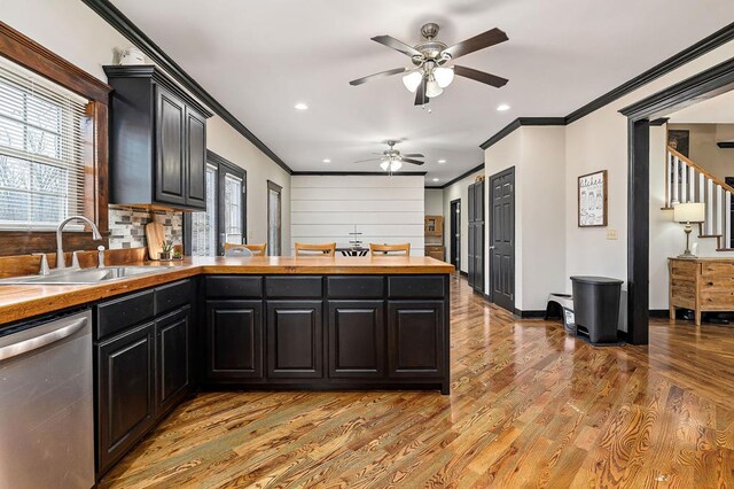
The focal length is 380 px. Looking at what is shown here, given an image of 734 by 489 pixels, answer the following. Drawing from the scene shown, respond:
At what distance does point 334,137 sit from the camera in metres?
6.14

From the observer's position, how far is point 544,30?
114 inches

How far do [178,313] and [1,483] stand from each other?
1217mm

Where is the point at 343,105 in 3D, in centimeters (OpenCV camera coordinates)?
(-28, -169, 459)

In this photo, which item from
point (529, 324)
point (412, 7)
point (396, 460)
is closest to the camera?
point (396, 460)

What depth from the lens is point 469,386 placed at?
286 cm

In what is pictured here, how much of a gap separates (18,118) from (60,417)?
64.0 inches

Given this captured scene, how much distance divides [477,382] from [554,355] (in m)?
1.15

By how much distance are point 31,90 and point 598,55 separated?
13.7 ft

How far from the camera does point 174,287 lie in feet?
7.59

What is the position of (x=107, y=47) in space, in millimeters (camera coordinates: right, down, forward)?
(-1814, -1373, 2645)

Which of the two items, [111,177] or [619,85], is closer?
[111,177]

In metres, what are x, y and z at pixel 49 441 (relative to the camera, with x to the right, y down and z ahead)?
(-1.14, 0.71, 1.37)

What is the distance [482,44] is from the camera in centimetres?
251

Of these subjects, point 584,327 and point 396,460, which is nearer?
point 396,460

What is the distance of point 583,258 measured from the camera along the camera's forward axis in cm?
484

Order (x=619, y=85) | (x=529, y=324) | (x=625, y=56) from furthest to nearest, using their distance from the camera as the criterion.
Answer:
1. (x=529, y=324)
2. (x=619, y=85)
3. (x=625, y=56)

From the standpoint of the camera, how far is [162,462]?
1912 millimetres

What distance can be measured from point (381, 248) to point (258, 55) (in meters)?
2.16

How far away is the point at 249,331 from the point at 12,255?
1343 mm

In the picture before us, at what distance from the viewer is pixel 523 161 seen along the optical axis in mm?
5160

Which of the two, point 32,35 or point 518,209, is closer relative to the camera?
point 32,35

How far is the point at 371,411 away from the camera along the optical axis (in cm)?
246
